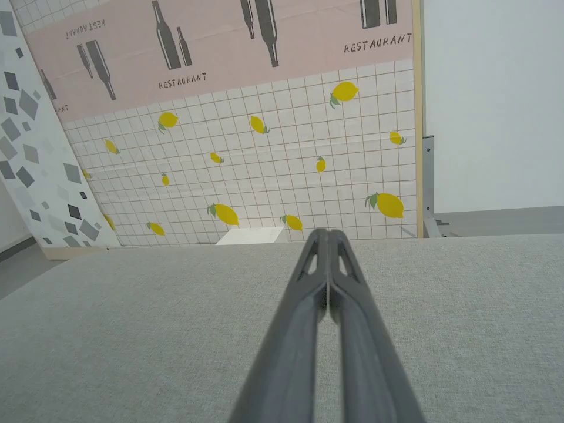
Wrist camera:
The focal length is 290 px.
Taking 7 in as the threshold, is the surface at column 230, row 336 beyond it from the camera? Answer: yep
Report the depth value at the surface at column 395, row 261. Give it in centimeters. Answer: about 35.8 cm
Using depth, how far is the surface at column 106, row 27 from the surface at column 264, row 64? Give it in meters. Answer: about 0.513 m
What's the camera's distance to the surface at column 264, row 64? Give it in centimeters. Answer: about 82.1 cm
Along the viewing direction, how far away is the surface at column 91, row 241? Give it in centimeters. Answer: about 139.4 cm
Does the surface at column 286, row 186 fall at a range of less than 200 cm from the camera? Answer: yep
